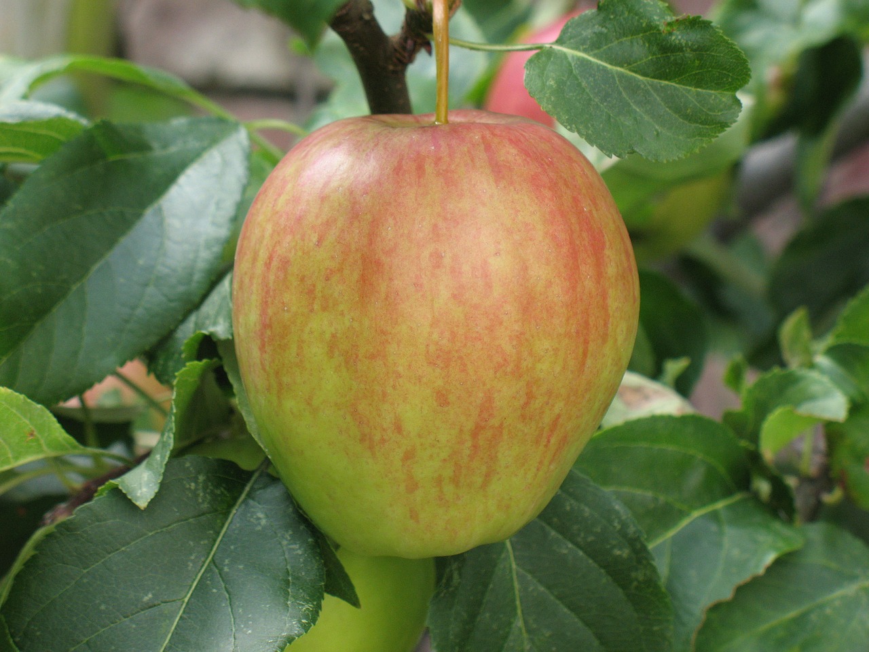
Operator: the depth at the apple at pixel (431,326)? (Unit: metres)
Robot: 0.193 m
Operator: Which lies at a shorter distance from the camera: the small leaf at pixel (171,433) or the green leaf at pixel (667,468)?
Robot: The small leaf
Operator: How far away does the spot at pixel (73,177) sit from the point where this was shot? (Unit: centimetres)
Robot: 24.6 cm
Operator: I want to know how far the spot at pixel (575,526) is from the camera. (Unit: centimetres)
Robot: 23.8 cm
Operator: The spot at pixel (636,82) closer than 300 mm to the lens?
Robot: Yes
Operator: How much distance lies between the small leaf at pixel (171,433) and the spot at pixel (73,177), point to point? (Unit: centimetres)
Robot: 6.2 cm
